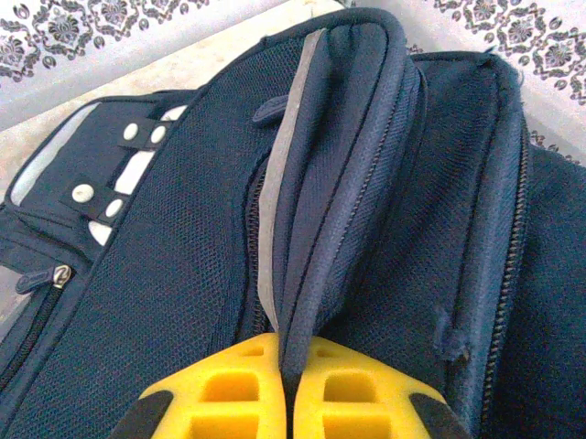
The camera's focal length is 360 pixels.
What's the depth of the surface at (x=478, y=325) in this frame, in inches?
About 3.0 in
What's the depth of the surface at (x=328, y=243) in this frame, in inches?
About 3.0 in
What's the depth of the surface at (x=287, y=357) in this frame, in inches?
About 2.9 in
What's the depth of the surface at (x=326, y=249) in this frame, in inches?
About 3.0 in
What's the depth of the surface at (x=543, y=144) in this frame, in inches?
About 21.7 in
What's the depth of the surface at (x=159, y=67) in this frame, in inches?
About 18.3 in
